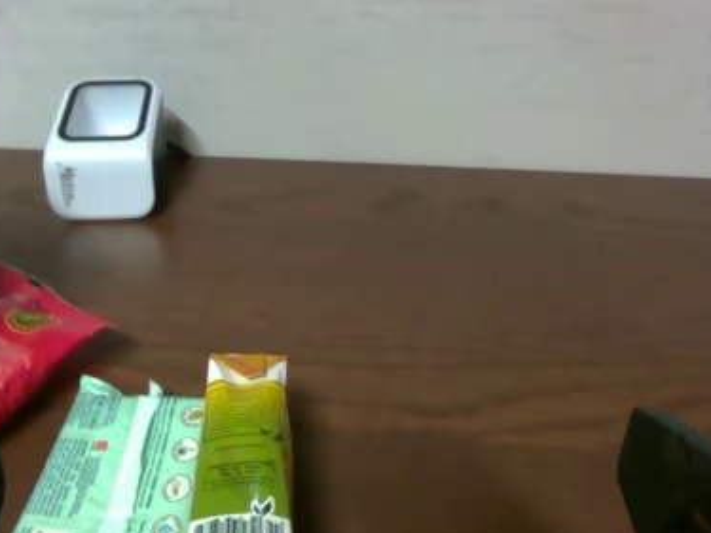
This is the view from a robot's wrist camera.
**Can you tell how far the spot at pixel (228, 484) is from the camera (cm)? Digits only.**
22.2

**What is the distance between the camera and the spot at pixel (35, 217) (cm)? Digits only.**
49.9

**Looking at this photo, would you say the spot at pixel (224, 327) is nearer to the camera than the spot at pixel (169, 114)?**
Yes.

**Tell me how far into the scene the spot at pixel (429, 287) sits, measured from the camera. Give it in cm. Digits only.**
43.6

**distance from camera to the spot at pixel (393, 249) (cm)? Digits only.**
47.6

